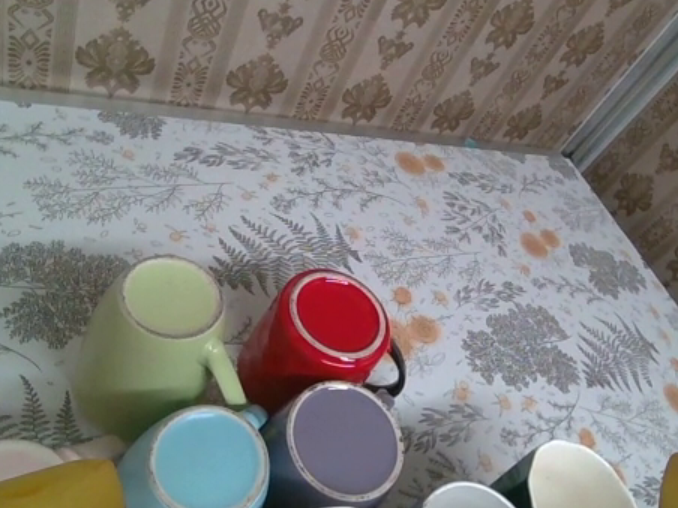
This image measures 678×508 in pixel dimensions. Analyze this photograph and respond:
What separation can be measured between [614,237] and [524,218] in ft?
0.554

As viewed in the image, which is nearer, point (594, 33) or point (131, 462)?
point (131, 462)

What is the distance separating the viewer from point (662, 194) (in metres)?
0.834

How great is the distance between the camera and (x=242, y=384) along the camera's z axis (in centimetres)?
42.7

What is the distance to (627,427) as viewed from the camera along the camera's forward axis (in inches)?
22.16

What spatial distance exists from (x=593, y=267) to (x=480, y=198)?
0.172 meters

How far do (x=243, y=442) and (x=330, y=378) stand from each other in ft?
0.310

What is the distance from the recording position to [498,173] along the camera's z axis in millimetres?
776

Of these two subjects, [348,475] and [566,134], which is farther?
[566,134]

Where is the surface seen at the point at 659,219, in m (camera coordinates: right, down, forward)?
(0.478, -0.052, 0.840)

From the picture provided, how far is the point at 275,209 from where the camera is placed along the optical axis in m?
0.559

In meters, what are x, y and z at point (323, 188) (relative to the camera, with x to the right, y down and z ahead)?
(-0.015, -0.068, 0.607)

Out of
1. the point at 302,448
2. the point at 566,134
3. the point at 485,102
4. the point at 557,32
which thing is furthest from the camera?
the point at 566,134

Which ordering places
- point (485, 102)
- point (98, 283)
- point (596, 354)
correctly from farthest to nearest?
point (485, 102) → point (596, 354) → point (98, 283)

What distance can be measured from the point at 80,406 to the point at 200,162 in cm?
26.2

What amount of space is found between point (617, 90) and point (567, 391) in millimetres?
527

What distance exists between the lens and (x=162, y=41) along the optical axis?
1.849ft

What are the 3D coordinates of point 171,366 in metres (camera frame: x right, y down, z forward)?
(-0.090, 0.061, 0.321)

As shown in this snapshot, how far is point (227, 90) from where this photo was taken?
24.93 inches

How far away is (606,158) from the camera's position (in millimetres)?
916

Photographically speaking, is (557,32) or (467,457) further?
(557,32)

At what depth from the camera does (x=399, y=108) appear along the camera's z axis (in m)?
0.745

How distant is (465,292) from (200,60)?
0.354m
